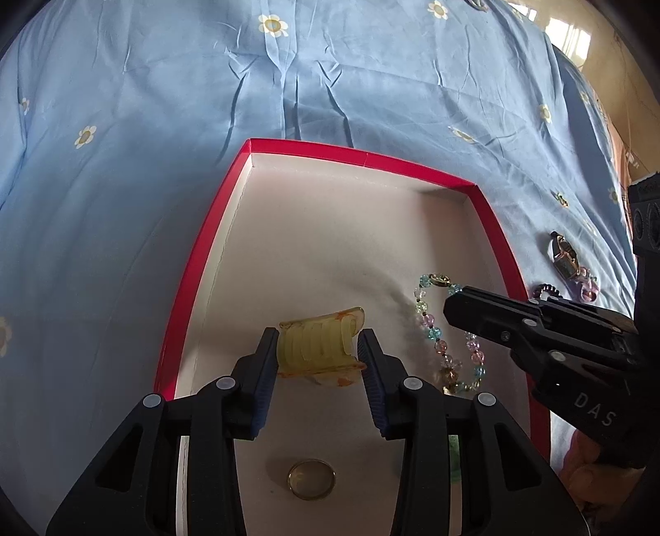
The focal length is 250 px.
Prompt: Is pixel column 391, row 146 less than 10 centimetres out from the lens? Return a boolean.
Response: False

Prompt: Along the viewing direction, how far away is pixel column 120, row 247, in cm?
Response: It's about 14.4 centimetres away.

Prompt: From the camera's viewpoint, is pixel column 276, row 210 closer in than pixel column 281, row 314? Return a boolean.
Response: False

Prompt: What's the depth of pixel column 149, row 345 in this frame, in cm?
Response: That's 11.2 centimetres.

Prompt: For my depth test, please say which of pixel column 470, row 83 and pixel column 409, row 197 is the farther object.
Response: Pixel column 470, row 83 is further away.

